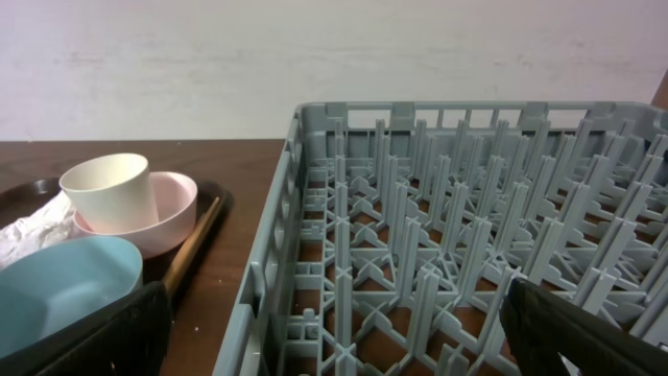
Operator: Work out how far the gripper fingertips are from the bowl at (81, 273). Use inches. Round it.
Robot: Something like 12 inches.
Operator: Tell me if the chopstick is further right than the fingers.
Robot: No.
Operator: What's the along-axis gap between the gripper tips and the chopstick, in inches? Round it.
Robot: 8 inches forward.
